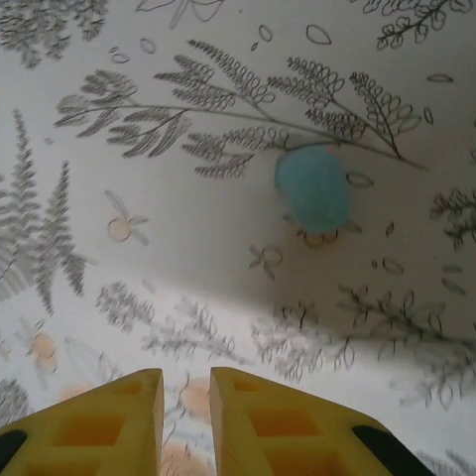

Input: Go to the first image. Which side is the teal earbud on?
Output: right
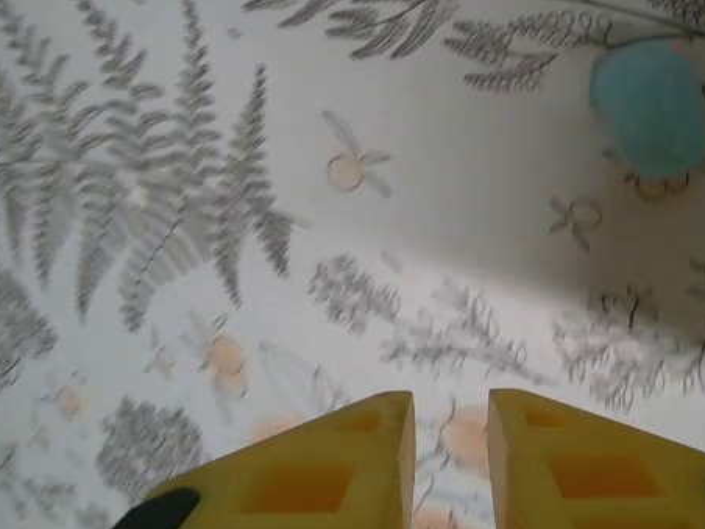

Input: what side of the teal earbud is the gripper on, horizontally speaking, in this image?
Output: left
